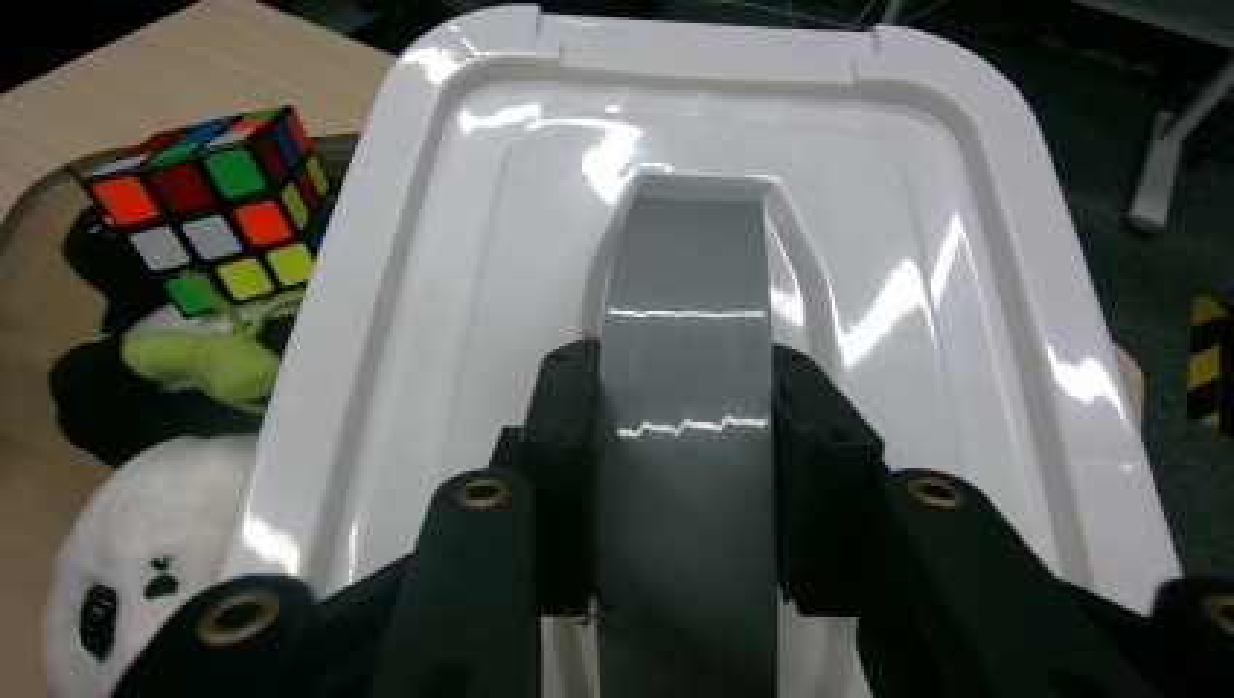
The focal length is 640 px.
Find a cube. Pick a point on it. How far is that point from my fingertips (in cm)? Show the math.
Where the fingertips would meet: at (665, 385), depth: about 11.2 cm
Cube: at (211, 196), depth: about 21.4 cm
Forward = object depth - fingertip depth = 21.4 - 11.2 = 10.2 cm
Right of the fingertips: about -14.6 cm
Down from the fingertips: about -5.8 cm
Distance = sqrt(forward^2 + right^2 + down^2) = sqrt(10.2^2 + (-14.6)^2 + (-5.8)^2) = 18.7 cm
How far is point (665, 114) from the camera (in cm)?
16.4
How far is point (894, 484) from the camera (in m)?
0.07
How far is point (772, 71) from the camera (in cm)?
16.6
